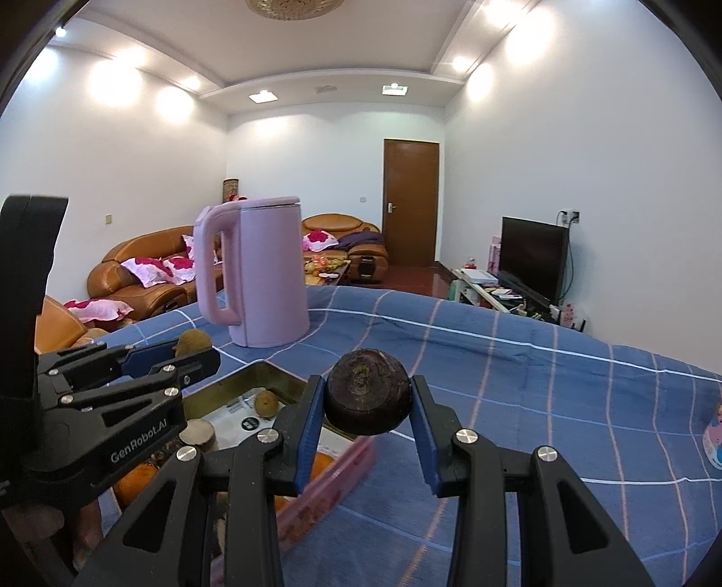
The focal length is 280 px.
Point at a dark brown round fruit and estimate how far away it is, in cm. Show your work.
Location: (368, 398)
Endpoints: (324, 392), (411, 392)
Apparent size = 411 - 324 = 87 px
Real size ≈ 3.5 cm
Distance = focal length * real size / apparent size = 280 * 3.5 / 87 = 11.3 cm
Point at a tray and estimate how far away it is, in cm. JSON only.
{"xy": [253, 377], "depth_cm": 27.1}
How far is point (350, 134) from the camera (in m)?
3.667
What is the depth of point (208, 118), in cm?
296.7
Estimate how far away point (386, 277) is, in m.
3.726
